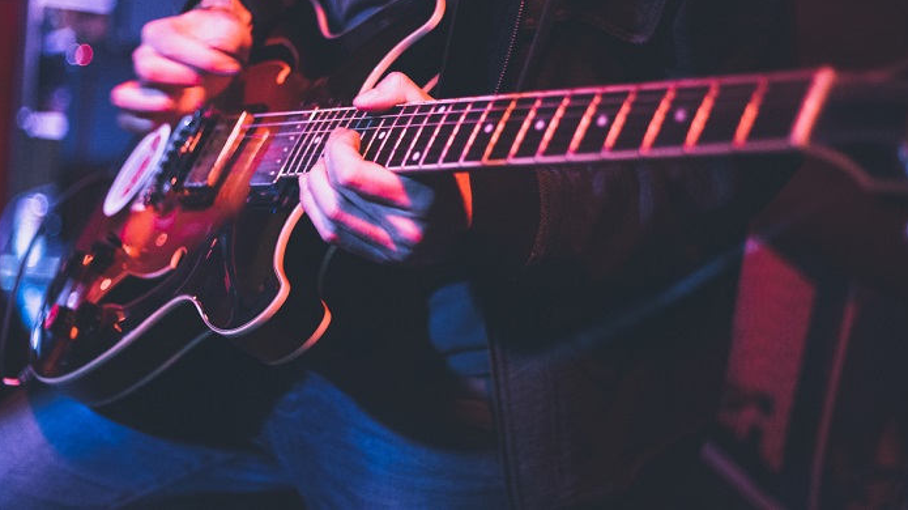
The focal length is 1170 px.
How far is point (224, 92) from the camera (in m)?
1.37
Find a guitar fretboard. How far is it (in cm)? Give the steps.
Pixel: (555, 126)
Edge pixels: (269, 145), (822, 98)
Span in pixels = √((822 - 269)² + (145 - 98)²) = 555 px
Physical span ≈ 43.0 cm
Distance from the camera = focal length × physical span / span in pixels = 1170 × 43.0 / 555 = 90.6 cm
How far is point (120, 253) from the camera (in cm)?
130.5
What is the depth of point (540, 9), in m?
1.15
